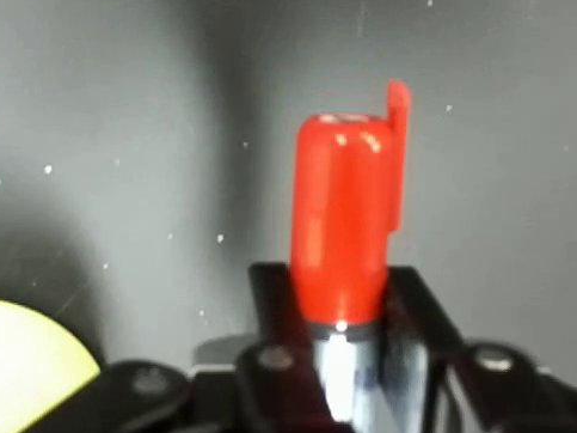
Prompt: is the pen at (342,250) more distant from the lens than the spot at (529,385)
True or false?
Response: true

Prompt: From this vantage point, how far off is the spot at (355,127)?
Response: 158 mm

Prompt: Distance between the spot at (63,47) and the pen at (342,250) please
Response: 120 mm

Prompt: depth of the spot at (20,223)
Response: 256 mm

